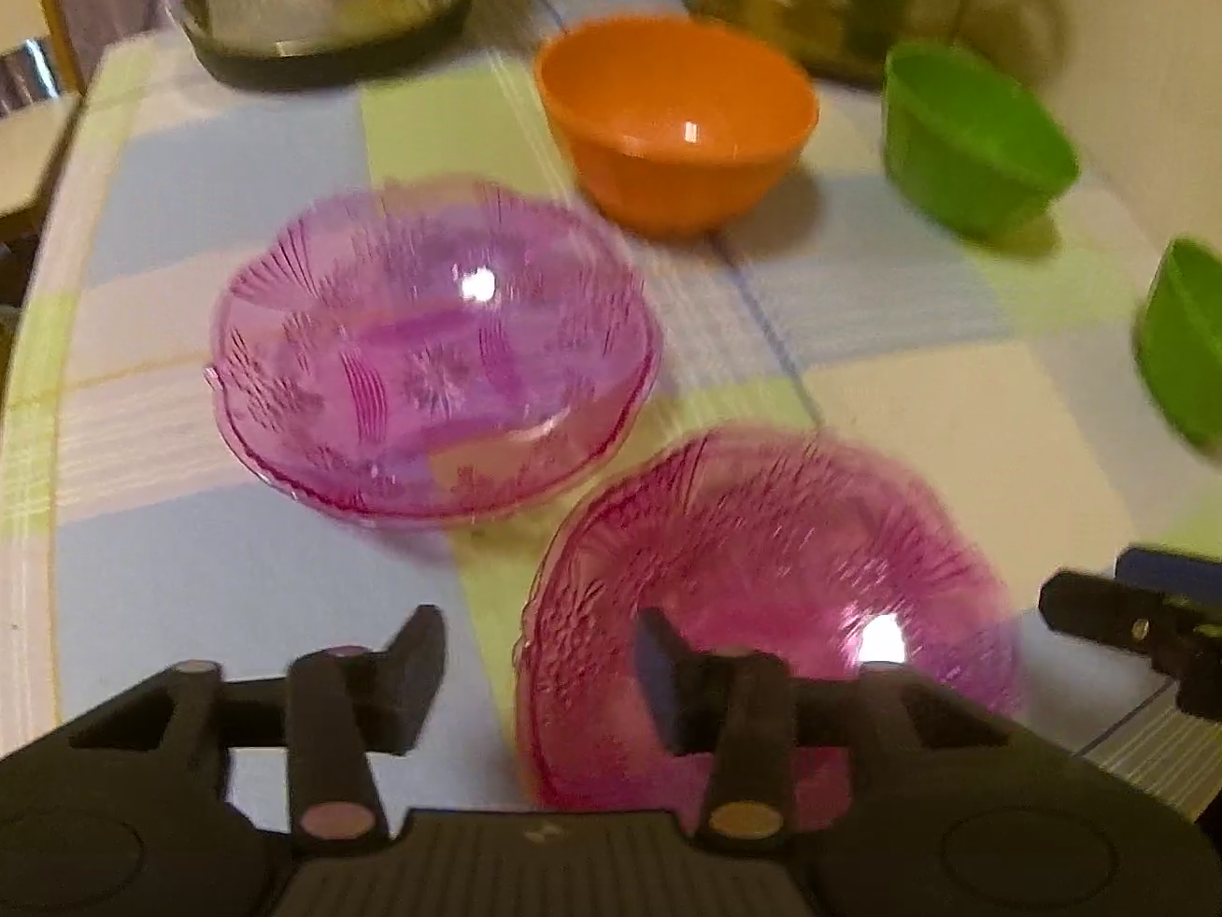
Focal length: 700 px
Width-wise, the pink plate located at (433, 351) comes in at 17.6 centimeters.
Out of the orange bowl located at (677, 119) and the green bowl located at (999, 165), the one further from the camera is the orange bowl.
